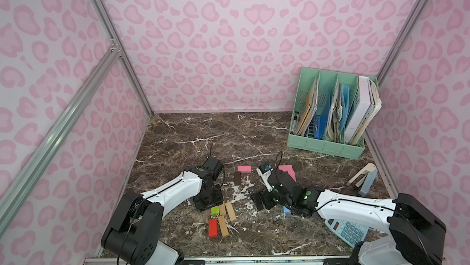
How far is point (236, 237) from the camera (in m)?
0.82
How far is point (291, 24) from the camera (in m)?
0.93
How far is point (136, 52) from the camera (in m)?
1.01
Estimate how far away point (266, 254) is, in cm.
78.6
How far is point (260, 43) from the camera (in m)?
0.99
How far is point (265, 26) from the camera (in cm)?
93.2
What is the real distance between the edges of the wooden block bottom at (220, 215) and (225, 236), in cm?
7.7
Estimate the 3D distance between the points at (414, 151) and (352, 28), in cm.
56.8
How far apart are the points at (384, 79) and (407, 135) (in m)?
0.30
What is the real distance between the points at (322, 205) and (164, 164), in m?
0.73
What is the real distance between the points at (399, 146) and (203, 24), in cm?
100.8
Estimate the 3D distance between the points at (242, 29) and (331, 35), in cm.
37.7
